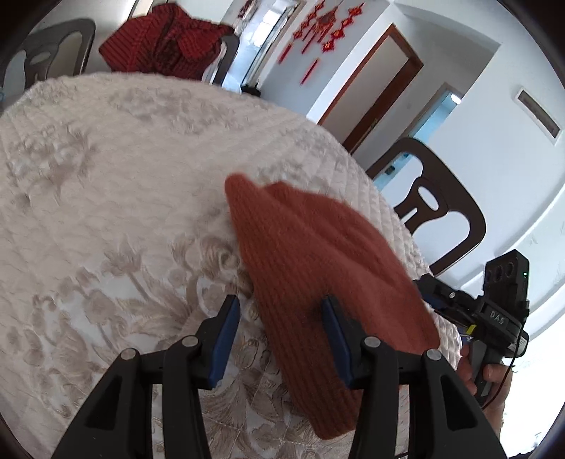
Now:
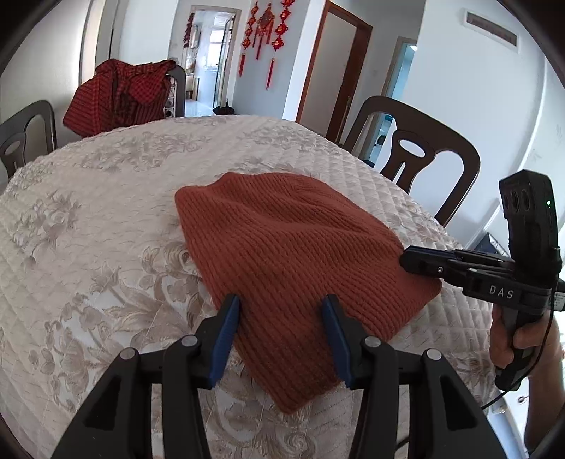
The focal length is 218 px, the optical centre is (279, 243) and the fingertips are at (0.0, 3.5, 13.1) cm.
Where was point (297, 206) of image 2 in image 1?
[342, 241]
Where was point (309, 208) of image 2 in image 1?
[352, 248]
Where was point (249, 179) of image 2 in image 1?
[301, 196]
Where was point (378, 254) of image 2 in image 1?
[395, 305]
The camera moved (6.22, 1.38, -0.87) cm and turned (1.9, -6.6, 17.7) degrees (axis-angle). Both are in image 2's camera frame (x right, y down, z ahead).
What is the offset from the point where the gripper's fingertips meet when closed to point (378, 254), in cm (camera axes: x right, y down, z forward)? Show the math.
Same point in image 1: (395, 305)
Lens distortion: too large to triangulate
Depth by eye ≈ 15.9 cm
Right of the camera ≈ 7.8 cm
Down from the camera ≈ 0.9 cm
Offset = (right, down, depth) - fingertips = (7.8, 0.9, 15.9) - (0.0, 3.5, 13.1) = (7.8, -2.6, 2.8) cm
Between the fingers? no
